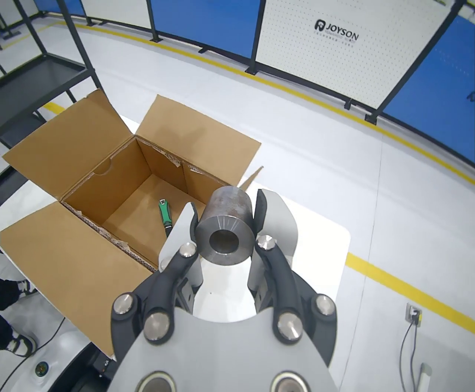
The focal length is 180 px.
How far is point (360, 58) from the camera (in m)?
1.516
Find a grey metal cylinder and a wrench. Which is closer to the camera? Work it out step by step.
Grey metal cylinder: pixel (225, 227), depth: about 10.6 cm
Wrench: pixel (164, 214), depth: about 50.6 cm
Depths: 10.6 < 50.6
Closer to the camera: grey metal cylinder
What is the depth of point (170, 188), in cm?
57.2
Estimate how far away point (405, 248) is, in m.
1.211
